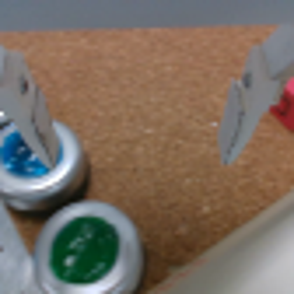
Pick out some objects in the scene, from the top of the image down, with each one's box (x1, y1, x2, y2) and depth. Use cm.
1. silver jar with blue center: [0, 116, 88, 210]; 24.6 cm
2. silver jar with green center: [35, 200, 144, 294]; 21.9 cm

